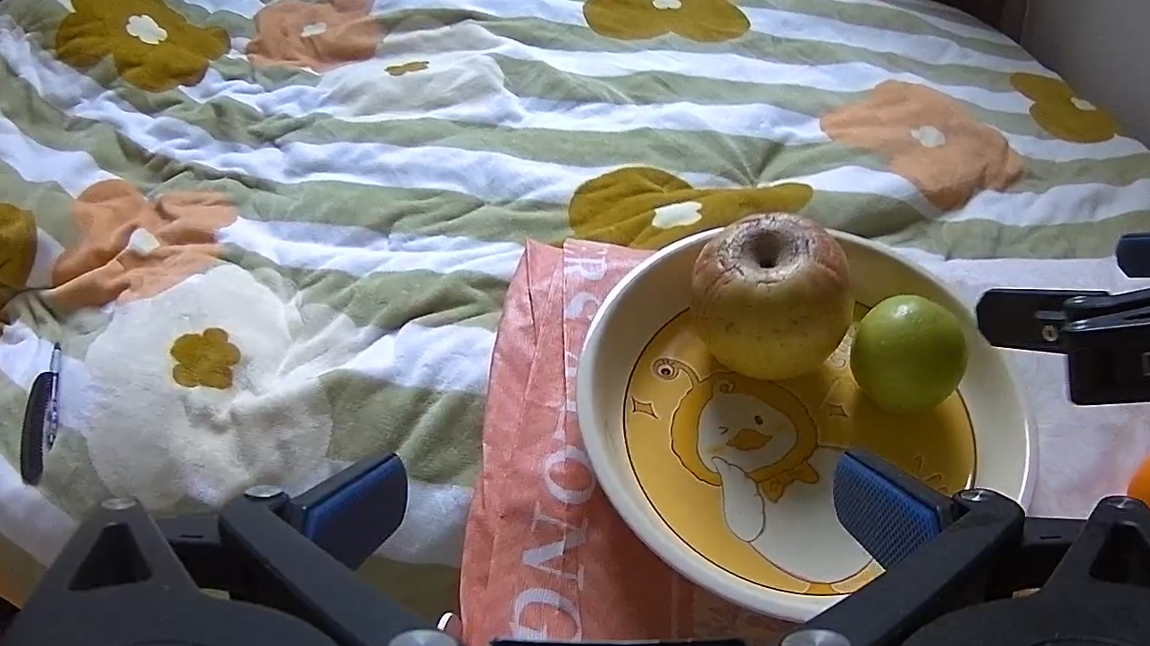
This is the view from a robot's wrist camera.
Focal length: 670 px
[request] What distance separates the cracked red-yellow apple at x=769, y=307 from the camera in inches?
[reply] 10.0
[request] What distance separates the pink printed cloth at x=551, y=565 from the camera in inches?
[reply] 9.2
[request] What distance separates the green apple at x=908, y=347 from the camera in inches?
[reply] 10.1
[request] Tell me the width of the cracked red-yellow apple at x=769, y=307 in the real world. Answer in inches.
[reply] 2.6
